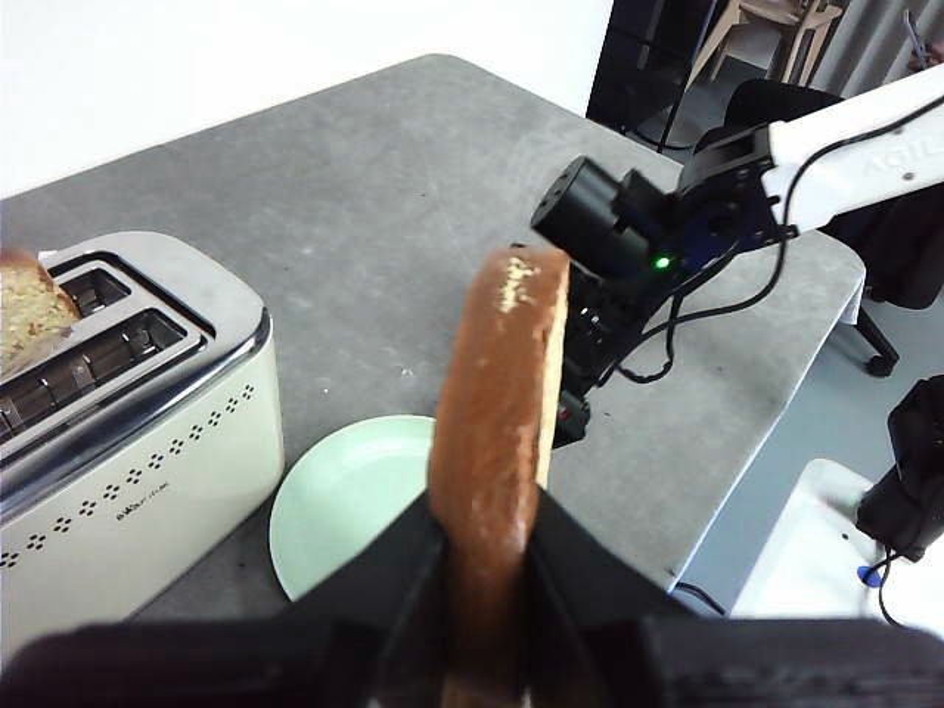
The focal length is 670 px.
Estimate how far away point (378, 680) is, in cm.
7.2
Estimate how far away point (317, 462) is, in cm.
54.9
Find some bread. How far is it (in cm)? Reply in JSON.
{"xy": [496, 412], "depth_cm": 9.8}
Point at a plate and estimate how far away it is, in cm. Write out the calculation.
Position in the image: (362, 475)
Edge pixels: (273, 562), (419, 416)
Span in pixels = sqrt((419 - 273)^2 + (562 - 416)^2) = 206 px
Actual span: about 16.6 cm
Depth = focal length * actual span / span in pixels = 670 * 16.6 / 206 = 54.0 cm
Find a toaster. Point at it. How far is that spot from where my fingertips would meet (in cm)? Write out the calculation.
Where the fingertips would meet: at (482, 490), depth: about 13.3 cm
Toaster: at (142, 431), depth: about 36.0 cm
Forward = object depth - fingertip depth = 36.0 - 13.3 = 22.7 cm
Right of the fingertips: about -18.2 cm
Down from the fingertips: about 1.4 cm
Straight-line distance = sqrt(forward^2 + right^2 + down^2) = sqrt(22.7^2 + (-18.2)^2 + 1.4^2) = 29.1 cm
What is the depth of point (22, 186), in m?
0.76
